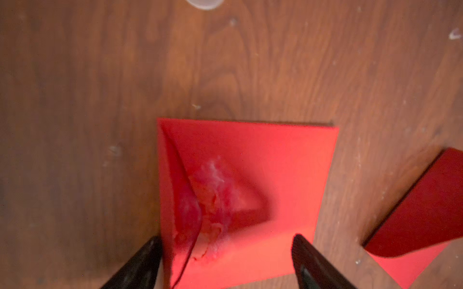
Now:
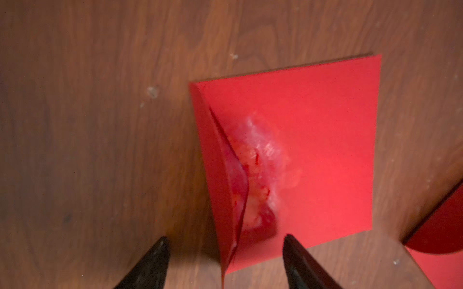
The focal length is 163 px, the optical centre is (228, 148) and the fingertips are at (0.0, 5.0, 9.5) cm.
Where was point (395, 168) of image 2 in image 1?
[355, 186]
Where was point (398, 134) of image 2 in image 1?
[356, 157]
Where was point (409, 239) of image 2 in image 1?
[368, 242]
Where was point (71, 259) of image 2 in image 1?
out of view
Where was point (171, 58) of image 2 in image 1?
[131, 116]
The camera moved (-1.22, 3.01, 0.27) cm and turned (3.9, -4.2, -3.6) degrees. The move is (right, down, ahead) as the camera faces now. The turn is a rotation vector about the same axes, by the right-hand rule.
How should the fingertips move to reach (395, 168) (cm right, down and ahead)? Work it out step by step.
Match in image 1: (355, 186)
Lens distortion: small
Without the rotation = (355, 186) rotated by (-3.9, 4.2, 3.6) degrees = (375, 210)
Parallax in y = 210 − 168 = 42 px
Pixels from centre = 210 − 148 = 62 px
Depth = (focal length × move down − pixels from centre × move ahead) / parallax = (163 × 3.01 − 62 × 0.27) / 42 = (490.63 − 16.74) / 42 = 473.89 / 42 = 11.3 cm
Right of the camera ≈ 11.7 cm
Down from the camera ≈ 1.2 cm
Offset = (right, down, depth) − fingertips = (11.7, 1.2, 11.3) − (0.0, 5.0, 9.5) = (11.7, -3.8, 1.8) cm
Between the fingers? no
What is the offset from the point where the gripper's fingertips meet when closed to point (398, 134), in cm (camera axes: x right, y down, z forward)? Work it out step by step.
Match in image 1: (356, 157)
Lens distortion: small
Without the rotation = (356, 157) rotated by (-3.9, 4.2, 3.6) degrees = (376, 178)
Parallax in y = 178 − 134 = 44 px
Pixels from centre = 178 − 148 = 30 px
Depth = (focal length × move down − pixels from centre × move ahead) / parallax = (163 × 3.01 − 30 × 0.27) / 44 = (490.63 − 8.1) / 44 = 482.53 / 44 = 11.0 cm
Right of the camera = (x − centre x) × depth / focal length = (398 − 228) × 11.0 / 163 = 11.5 cm
Down from the camera = (y − centre y) × depth / focal length = (134 − 148) × 11.0 / 163 = -0.9 cm
Offset = (right, down, depth) − fingertips = (11.5, -0.9, 11.0) − (0.0, 5.0, 9.5) = (11.5, -5.9, 1.5) cm
Between the fingers? no
